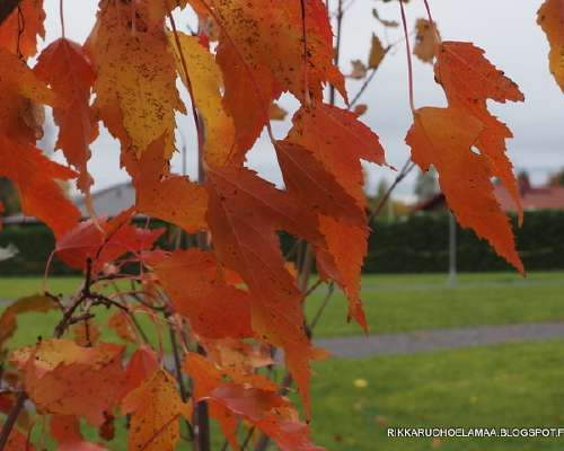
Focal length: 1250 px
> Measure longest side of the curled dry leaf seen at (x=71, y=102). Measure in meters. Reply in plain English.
About 0.058 m.
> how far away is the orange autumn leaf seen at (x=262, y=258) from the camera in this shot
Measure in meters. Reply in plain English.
It's 0.403 m away.
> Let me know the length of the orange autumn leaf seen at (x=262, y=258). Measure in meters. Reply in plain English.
I make the orange autumn leaf seen at (x=262, y=258) about 0.082 m.
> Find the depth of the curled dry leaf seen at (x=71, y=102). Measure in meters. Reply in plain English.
I'd say 0.463 m.
